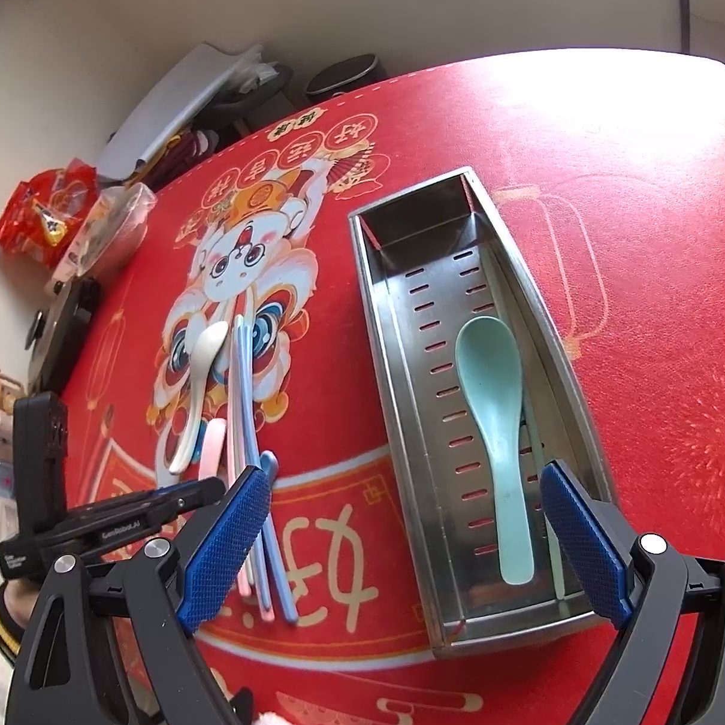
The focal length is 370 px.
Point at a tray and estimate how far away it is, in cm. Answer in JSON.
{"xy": [435, 252], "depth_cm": 26.4}
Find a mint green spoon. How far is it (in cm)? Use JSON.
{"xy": [489, 361], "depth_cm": 20.4}
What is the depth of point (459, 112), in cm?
32.9
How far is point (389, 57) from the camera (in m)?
0.865
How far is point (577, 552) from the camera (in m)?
0.086
